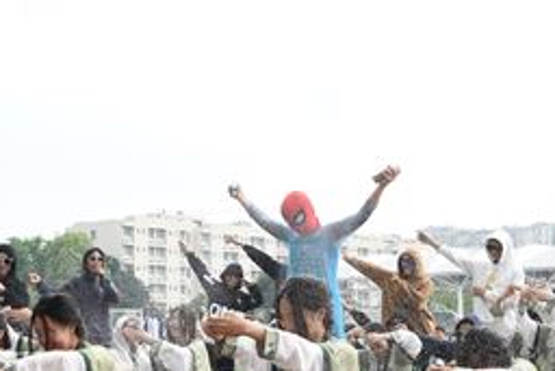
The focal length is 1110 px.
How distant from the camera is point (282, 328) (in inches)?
235

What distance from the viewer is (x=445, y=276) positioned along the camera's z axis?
35187 millimetres

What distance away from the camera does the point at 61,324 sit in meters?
6.57

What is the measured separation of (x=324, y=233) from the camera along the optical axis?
357 inches

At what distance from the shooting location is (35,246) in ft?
236

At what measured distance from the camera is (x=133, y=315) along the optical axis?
1251 cm

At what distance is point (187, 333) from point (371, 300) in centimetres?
5637

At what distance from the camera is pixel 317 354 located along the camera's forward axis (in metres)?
5.58

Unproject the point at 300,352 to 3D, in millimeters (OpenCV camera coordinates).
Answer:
(113, 836, 5500)

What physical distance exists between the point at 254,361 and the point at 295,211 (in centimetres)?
367

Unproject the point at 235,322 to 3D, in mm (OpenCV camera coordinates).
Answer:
(-197, 636, 5117)

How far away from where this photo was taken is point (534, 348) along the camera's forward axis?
434 inches

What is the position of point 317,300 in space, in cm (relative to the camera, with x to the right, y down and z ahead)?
(21, 62, 591)

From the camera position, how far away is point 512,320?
37.7 feet
